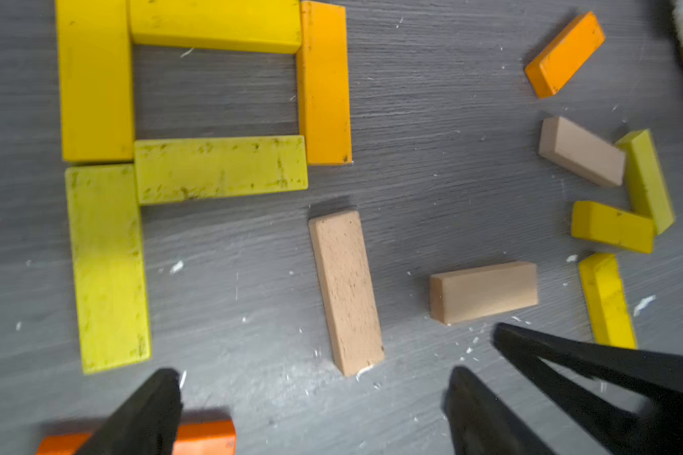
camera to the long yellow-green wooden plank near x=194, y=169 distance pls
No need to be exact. ~18 cm
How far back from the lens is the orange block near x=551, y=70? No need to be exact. ~28 cm
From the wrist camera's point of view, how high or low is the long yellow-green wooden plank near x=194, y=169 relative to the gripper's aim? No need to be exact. 2 cm up
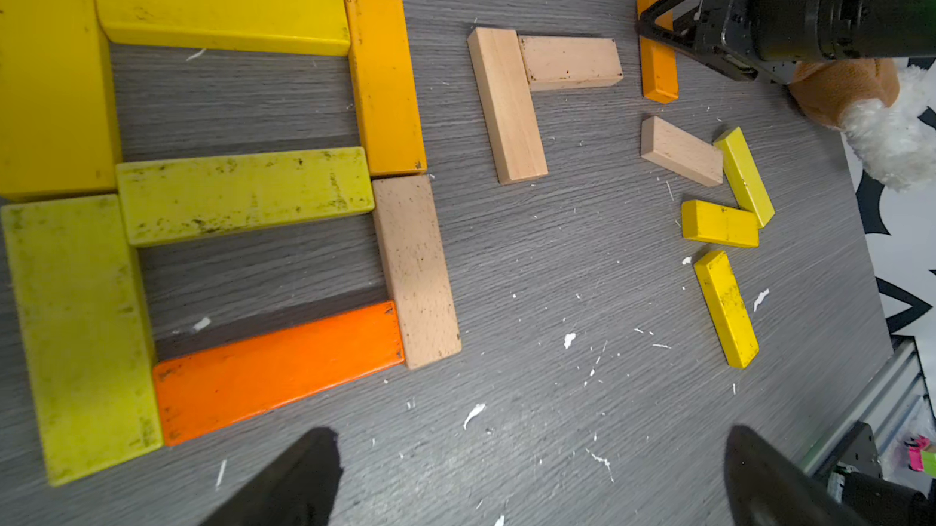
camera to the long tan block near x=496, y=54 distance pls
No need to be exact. ~25 cm
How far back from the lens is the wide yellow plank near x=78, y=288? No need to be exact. ~14 cm
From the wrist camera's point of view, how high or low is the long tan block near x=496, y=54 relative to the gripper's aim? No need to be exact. 7 cm up
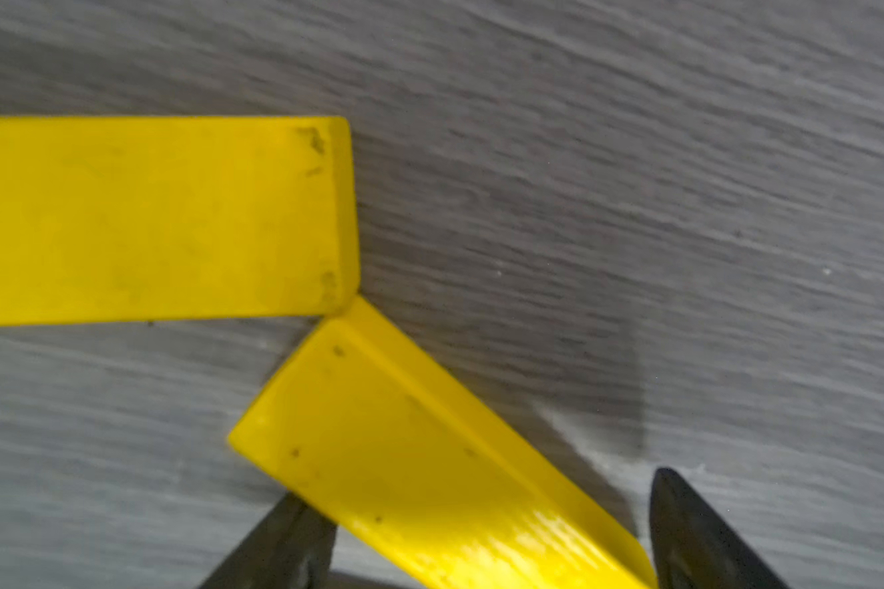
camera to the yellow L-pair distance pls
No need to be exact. ~6 cm
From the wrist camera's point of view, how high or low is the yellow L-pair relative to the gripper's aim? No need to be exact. 6 cm up
